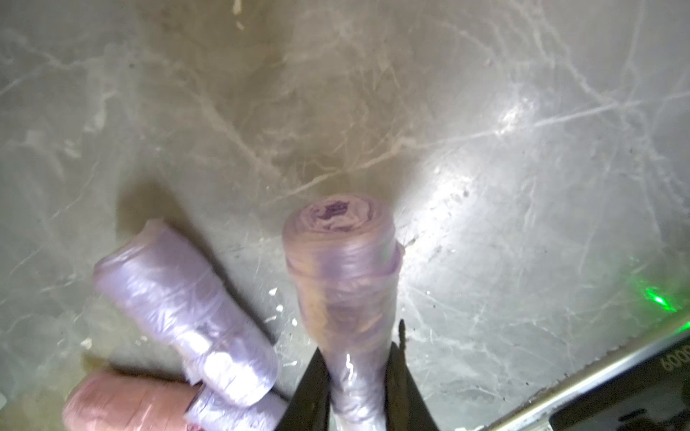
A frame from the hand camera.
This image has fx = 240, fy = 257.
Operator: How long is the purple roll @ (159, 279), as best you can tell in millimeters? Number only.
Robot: 105
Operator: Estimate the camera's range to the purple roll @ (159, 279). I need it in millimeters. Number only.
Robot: 112
